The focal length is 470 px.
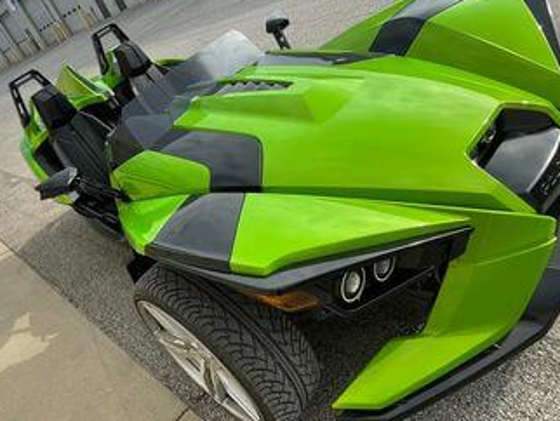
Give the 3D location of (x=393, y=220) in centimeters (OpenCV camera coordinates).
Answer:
(31, 3, 142)

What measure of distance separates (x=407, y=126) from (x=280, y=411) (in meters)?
1.07

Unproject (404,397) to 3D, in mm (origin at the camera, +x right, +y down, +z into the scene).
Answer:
(336, 525, 1393)

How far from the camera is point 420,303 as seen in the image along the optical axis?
210cm

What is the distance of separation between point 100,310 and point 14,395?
0.69m

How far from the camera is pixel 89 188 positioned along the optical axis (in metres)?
2.40

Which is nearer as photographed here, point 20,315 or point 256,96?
point 256,96

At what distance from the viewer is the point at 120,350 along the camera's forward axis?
2564 mm

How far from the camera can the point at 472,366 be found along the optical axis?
1423 millimetres

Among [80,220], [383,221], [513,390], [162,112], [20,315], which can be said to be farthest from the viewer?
[80,220]

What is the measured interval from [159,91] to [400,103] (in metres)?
1.39

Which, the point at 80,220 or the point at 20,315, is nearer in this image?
the point at 20,315

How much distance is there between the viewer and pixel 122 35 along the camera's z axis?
11.4ft

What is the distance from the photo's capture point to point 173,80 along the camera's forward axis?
8.67 ft

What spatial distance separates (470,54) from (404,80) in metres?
0.44

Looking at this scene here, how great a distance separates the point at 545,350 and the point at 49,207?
14.8 ft

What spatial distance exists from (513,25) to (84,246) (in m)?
3.25

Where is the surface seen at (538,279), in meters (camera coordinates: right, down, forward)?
(0.71, 0.19, 1.46)

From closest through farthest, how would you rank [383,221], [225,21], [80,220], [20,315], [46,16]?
[383,221], [20,315], [80,220], [225,21], [46,16]

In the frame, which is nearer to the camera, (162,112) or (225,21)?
(162,112)

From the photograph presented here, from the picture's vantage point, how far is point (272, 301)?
4.76ft

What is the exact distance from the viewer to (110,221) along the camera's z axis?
2.94 meters

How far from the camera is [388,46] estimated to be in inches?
93.8
